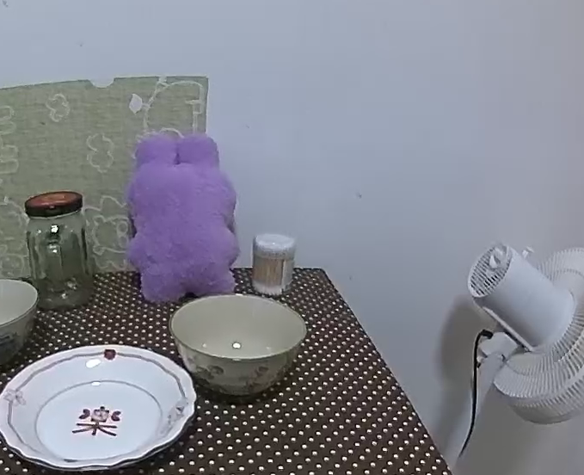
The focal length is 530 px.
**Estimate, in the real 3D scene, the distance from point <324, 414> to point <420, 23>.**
About 59.2cm.

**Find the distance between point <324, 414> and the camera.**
About 48.5cm.

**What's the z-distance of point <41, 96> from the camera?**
About 65.5cm.

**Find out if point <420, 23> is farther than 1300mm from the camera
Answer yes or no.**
No.

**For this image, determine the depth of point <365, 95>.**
About 77.2cm.

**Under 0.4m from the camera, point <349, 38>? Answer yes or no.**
No.

